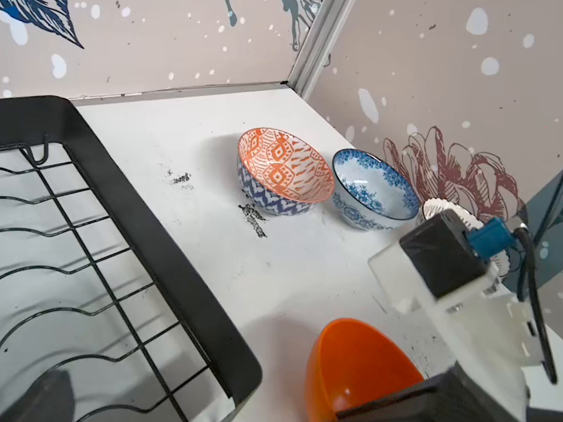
Q: whats the distance gripper tips -> the black dish rack located at <164, 243>
Report lengths in centimeters.
A: Roughly 19.4cm
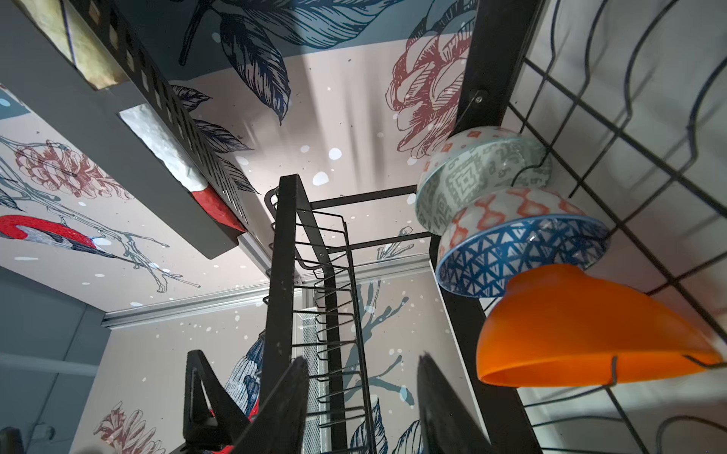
Q: whats the distance gripper tips -> the dish rack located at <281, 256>
Report lengths in centimeters.
A: Roughly 12.4cm
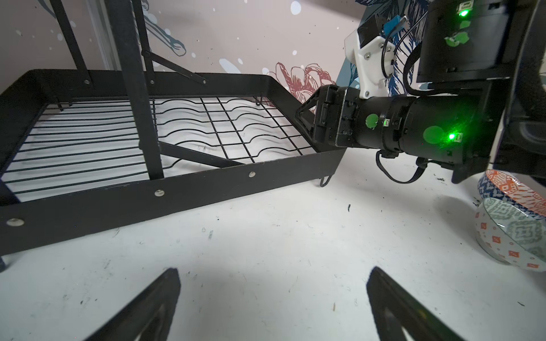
Q: whats the distance gripper tips -> the rack located at <177, 200>
Report lengths in centimeters.
A: Roughly 16.0cm
